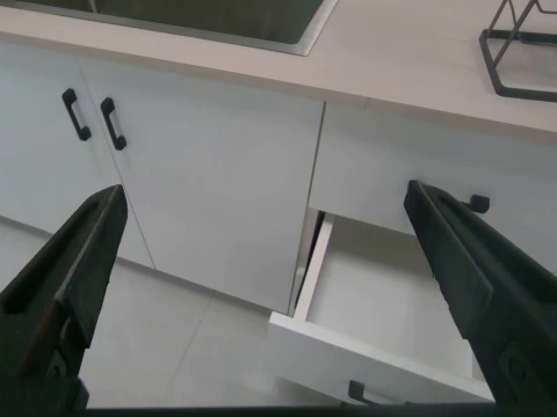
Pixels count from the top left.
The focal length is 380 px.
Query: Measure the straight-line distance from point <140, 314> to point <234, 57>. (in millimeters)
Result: 778
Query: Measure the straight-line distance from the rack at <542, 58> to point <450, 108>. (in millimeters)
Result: 185
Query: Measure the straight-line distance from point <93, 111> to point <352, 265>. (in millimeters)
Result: 549
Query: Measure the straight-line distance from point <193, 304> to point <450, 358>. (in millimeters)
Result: 642
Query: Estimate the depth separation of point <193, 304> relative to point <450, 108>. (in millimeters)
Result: 602
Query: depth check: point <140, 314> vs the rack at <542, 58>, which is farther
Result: point <140, 314>
